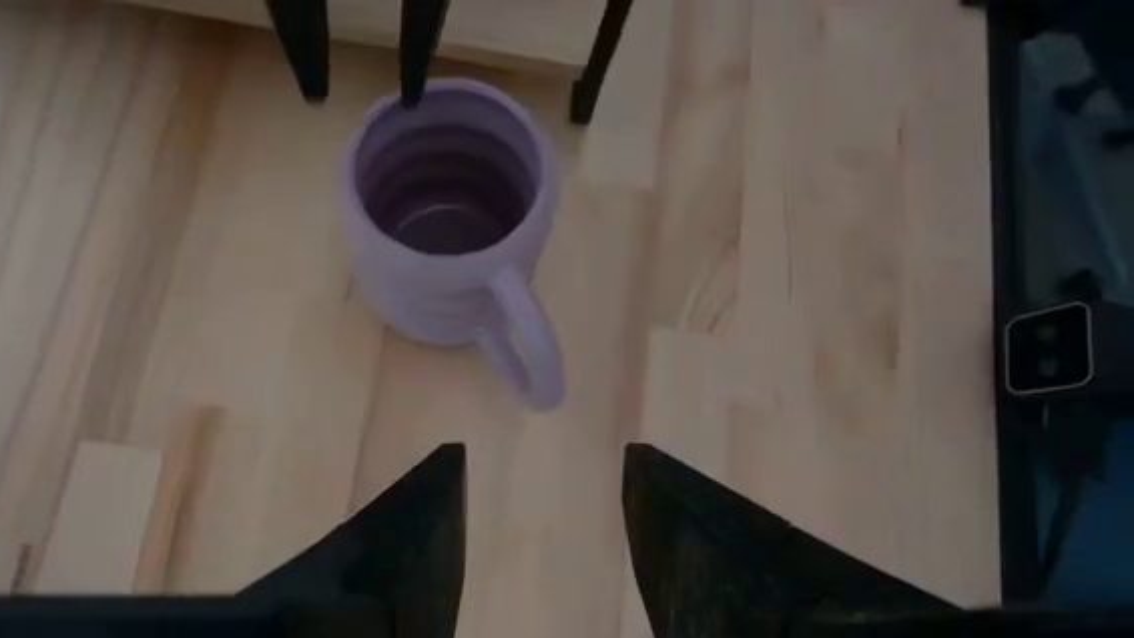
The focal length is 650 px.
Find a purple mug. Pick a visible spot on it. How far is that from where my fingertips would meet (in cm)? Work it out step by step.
Where the fingertips would meet: at (556, 482), depth ≈ 11.0 cm
Purple mug: at (448, 163), depth ≈ 28.7 cm
Forward = object depth - fingertip depth = 28.7 - 11.0 = 17.7 cm
Right of the fingertips ≈ -3.1 cm
Down from the fingertips ≈ -11.0 cm
Distance = √(forward² + right² + down²) = √(17.7² + (-3.1)² + (-11.0)²) = 21.1 cm
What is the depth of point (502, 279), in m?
0.244
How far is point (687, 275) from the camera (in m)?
0.356
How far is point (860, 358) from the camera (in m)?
0.355
